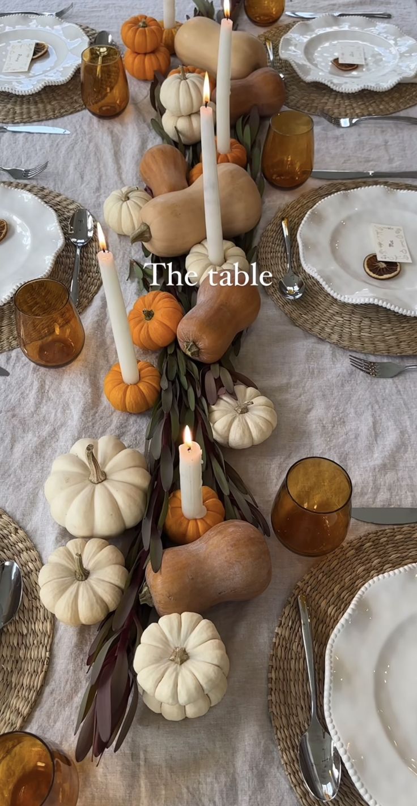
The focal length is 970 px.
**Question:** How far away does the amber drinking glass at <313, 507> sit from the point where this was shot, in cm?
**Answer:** 99 centimetres

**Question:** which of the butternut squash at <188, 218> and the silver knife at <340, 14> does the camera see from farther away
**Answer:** the silver knife

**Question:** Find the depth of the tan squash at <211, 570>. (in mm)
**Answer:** 922 millimetres

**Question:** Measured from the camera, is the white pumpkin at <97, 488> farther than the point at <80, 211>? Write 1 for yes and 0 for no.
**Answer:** 0

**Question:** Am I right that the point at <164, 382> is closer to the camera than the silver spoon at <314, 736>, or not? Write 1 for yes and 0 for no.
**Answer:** 0

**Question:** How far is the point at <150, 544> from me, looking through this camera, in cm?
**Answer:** 95 centimetres

